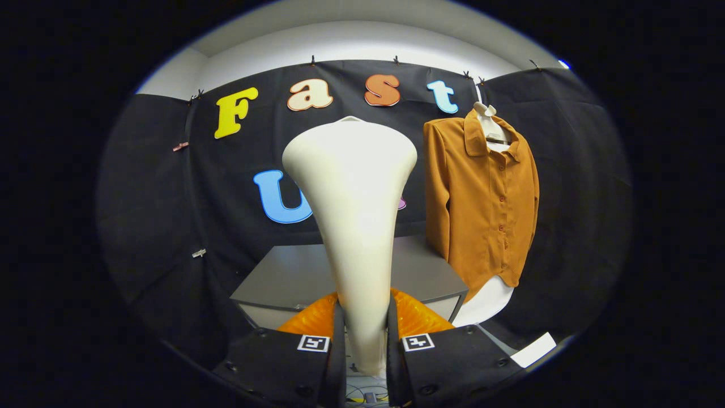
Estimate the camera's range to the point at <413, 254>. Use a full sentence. The distance between the lens and the point at <413, 254> is 48.3 cm.
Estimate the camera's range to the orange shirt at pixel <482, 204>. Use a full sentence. The distance between the lens and the orange shirt at pixel <482, 204> is 43.1 cm.
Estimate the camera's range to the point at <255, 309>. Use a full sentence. The distance between the lens and the point at <255, 309> is 30.7 cm.
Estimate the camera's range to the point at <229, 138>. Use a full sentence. The distance between the lens and the point at <229, 138> is 70.4 cm.
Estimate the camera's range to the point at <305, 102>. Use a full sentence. The distance between the lens and the point at <305, 102> is 75.0 cm.
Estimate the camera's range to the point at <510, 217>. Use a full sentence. The distance between the lens and the point at <510, 217> is 44.0 cm.
